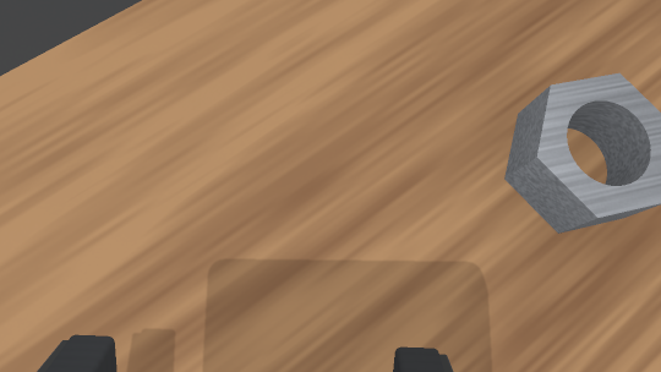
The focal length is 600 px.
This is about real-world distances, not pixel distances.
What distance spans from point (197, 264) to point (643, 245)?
0.130 metres

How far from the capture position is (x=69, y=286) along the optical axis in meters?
0.151

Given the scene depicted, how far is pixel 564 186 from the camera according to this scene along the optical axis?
158 millimetres

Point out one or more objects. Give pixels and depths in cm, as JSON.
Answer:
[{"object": "nut", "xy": [619, 141], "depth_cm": 17.7}]

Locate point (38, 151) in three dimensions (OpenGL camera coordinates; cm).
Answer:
(-7.7, 0.9, -16.0)

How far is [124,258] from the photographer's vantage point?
0.155 m

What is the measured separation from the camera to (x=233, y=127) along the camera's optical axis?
17.0 cm

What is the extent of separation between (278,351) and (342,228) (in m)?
0.037

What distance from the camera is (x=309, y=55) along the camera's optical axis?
0.180 metres

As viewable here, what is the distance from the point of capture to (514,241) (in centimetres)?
17.3

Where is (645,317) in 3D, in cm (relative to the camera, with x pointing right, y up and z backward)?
(9.1, -3.8, -17.3)

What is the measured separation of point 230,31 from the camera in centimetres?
17.8

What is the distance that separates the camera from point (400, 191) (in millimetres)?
172
